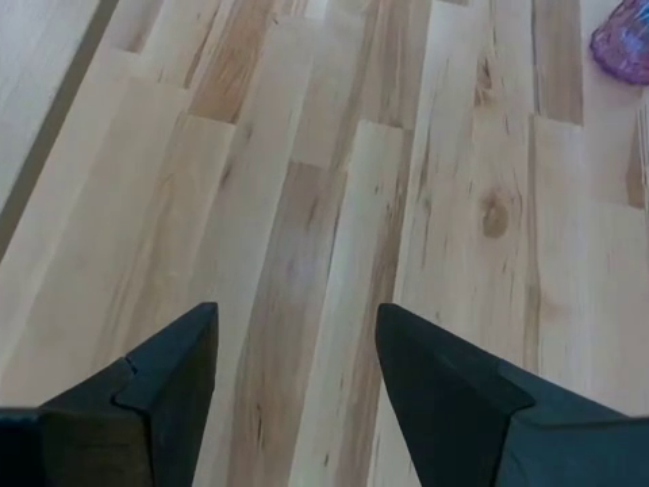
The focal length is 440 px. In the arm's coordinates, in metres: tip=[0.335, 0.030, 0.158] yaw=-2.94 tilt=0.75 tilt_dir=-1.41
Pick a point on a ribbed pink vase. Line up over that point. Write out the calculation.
Ribbed pink vase: at (641, 46)
Going straight down, the gripper lands at: (271, 387)
Error right in the image ≈ 0.293 m
Error up in the image ≈ 0.255 m
Image right, in the arm's axes = (cos(yaw), sin(yaw)) = (cos(-2.94), sin(-2.94)) = (-0.980, -0.200)
Image up, in the arm's axes = (-sin(yaw), cos(yaw)) = (0.200, -0.980)
Move = error right × image right + error up × image up = 0.293 × (-0.980, -0.200) + 0.255 × (0.200, -0.980) = (-0.236, -0.308) m
Goal = tip + move = (0.335, 0.030) + (-0.236, -0.308) = (0.099, -0.278) m
Distance to move = √((-0.236)² + (-0.308)²) = 0.388 m
Lined up to begin with (within 0.02 m)? 0.388 ≥ 0.02, so no
